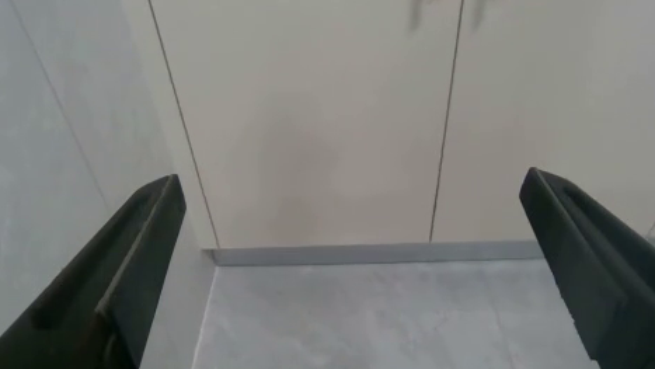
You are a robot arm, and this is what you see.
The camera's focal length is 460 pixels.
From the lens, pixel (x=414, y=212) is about 81 cm away.
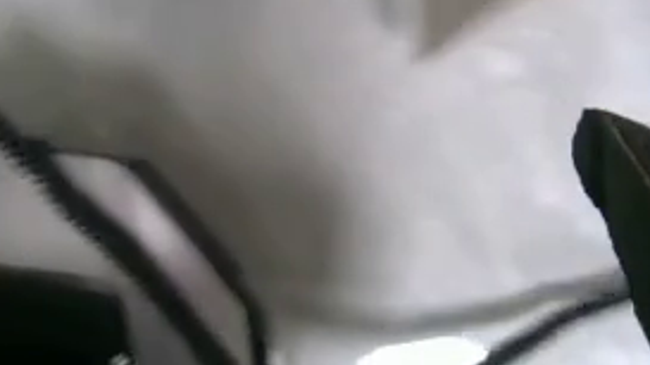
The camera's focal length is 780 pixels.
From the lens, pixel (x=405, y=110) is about 80 cm away.
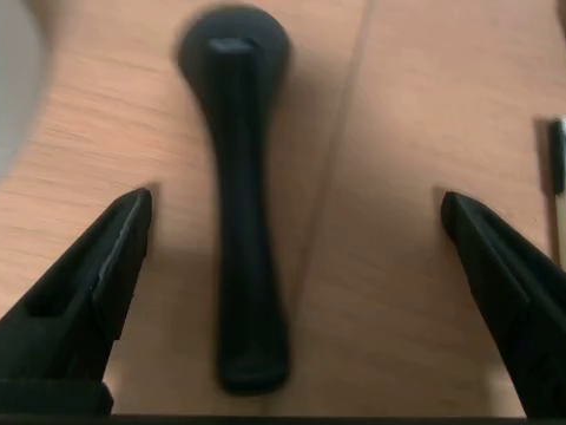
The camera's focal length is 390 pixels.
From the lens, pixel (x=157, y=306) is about 13 cm away.
